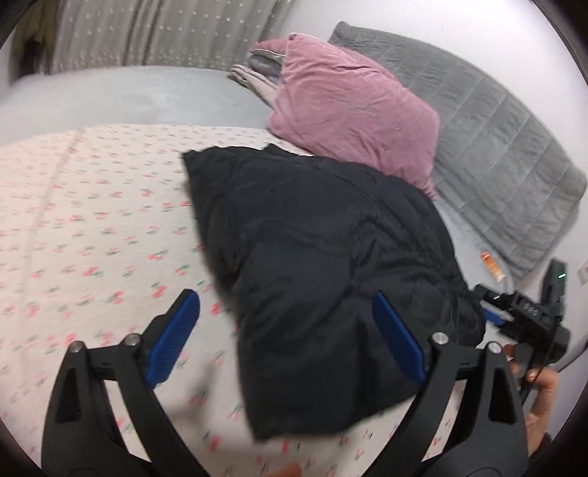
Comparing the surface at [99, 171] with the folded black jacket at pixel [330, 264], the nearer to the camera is the folded black jacket at pixel [330, 264].
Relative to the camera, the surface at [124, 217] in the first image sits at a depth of 22.2 centimeters.
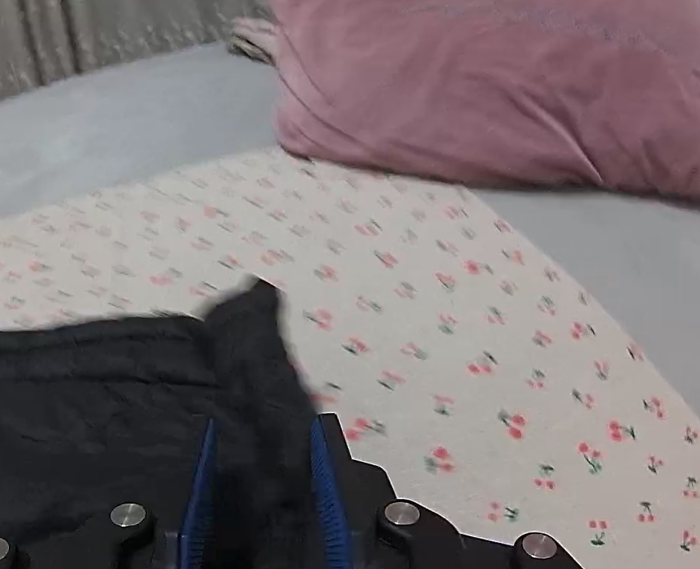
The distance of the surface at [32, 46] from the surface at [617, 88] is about 225.6 centimeters.
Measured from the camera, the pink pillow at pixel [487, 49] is 37.6 centimeters away.
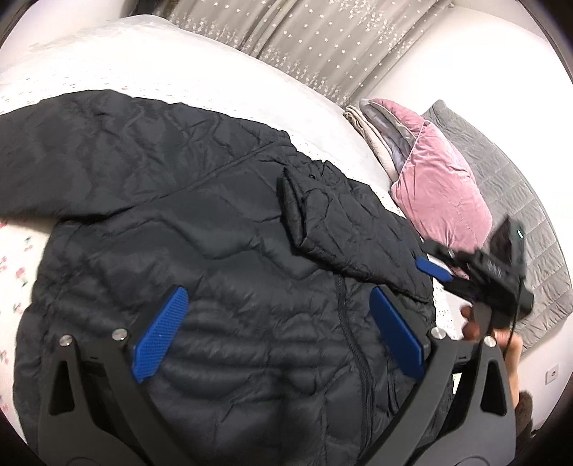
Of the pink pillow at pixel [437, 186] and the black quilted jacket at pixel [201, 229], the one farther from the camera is the pink pillow.
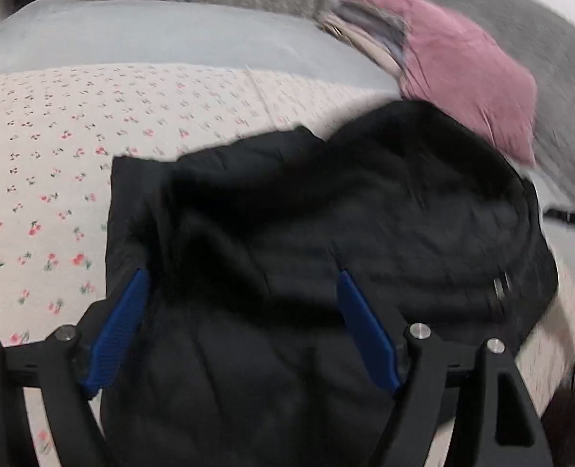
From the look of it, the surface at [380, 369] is 7.7 centimeters from the camera.
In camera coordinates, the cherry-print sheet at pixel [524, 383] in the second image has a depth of 24.8 centimeters.
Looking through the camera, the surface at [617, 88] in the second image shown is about 37.6 centimeters away.
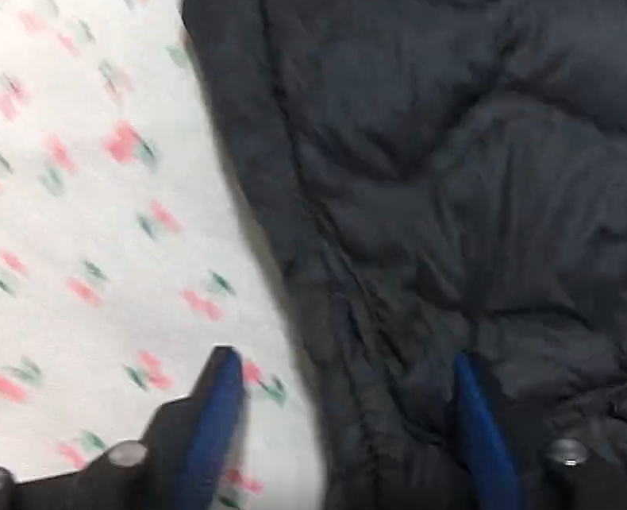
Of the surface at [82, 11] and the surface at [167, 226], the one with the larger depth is the surface at [82, 11].
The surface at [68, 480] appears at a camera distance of 7.5 centimeters.
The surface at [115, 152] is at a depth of 14.8 centimeters.
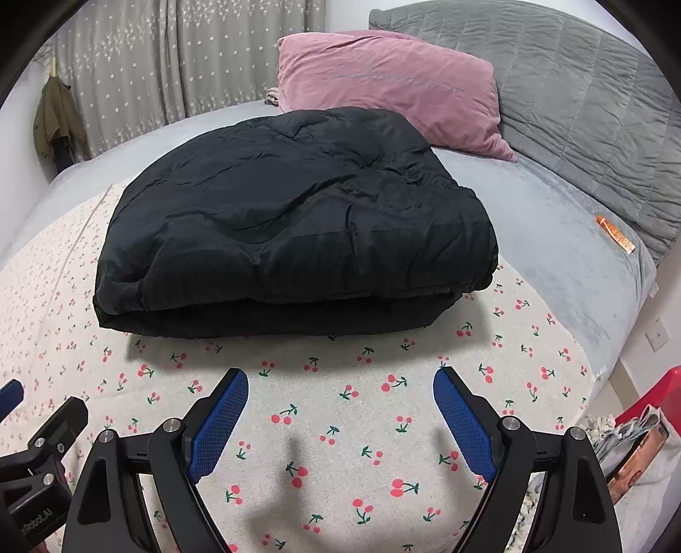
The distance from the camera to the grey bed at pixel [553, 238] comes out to 30.4 centimeters.
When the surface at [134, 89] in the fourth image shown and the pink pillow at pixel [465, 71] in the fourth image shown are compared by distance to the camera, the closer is the surface at [134, 89] in the fourth image shown.
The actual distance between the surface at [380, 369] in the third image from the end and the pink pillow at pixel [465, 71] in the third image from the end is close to 84.0 centimeters.
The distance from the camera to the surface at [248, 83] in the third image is 55.4 centimeters.
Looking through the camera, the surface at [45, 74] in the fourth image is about 33.4 centimeters away.
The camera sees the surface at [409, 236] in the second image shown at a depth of 36.4 centimeters.
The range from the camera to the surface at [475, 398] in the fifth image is 9.4 centimeters.
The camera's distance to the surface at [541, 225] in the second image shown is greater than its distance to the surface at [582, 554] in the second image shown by 21.8 centimeters.
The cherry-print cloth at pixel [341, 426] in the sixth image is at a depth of 15.0 centimeters.
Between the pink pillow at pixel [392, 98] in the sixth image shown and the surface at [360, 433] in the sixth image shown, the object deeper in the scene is the pink pillow at pixel [392, 98] in the sixth image shown.
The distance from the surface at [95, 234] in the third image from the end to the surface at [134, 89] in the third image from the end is 27.0 centimeters.
